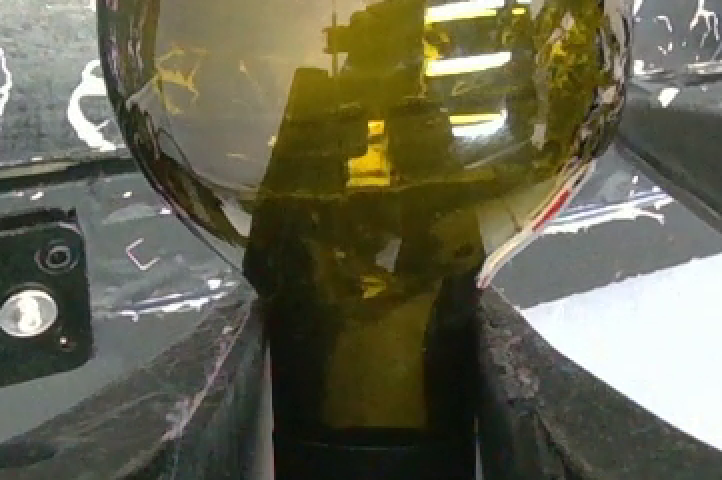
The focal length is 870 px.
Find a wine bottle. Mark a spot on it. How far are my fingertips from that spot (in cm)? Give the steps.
Where the fingertips would meet: pixel (370, 267), depth: about 14.9 cm
Wine bottle: pixel (361, 1), depth: about 9.7 cm
Ahead = object depth - fingertip depth = 9.7 - 14.9 = -5.2 cm
Right of the fingertips: about 0.0 cm
Down from the fingertips: about -3.6 cm
Straight-line distance = sqrt(ahead^2 + right^2 + down^2) = sqrt((-5.2)^2 + 0.0^2 + (-3.6)^2) = 6.3 cm
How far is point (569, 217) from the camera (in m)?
0.432
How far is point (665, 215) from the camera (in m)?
0.472
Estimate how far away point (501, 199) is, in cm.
11.0
